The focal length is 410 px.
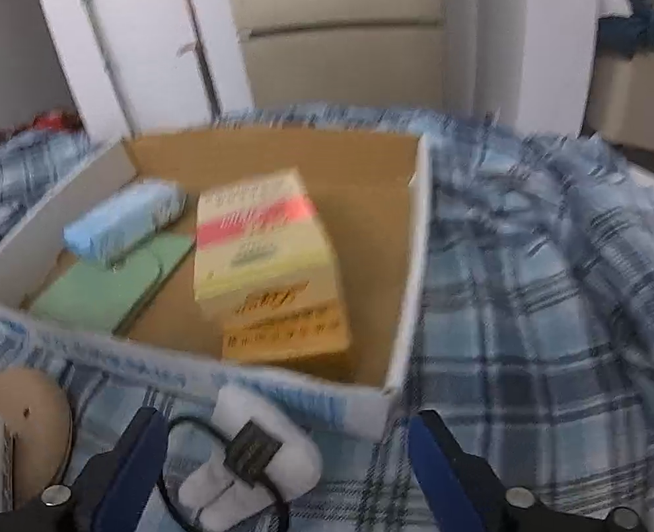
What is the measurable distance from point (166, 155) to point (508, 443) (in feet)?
0.988

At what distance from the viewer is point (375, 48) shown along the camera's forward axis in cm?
92.0

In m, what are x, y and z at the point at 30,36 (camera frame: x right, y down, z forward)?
(-2.253, -1.931, 2.208)

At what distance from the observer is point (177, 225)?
25.8cm

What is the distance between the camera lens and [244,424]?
0.393 feet

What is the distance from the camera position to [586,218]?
0.186 m

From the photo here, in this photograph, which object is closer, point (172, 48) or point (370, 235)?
point (370, 235)

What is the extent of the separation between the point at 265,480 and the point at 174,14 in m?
1.647

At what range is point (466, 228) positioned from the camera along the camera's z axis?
0.232 metres

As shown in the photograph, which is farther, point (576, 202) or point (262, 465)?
point (576, 202)

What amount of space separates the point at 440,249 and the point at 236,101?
60.00 inches

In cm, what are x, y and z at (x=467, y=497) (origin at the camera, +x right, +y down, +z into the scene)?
(3.0, 4.6, 7.0)

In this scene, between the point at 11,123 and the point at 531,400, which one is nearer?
the point at 531,400

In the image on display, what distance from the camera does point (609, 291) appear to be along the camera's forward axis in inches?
6.40

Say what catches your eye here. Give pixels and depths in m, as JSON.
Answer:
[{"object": "white pouch", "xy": [298, 461], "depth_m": 0.114}]

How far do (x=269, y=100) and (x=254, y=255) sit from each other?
38.98 inches

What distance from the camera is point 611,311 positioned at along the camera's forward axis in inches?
6.30

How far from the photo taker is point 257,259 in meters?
0.159
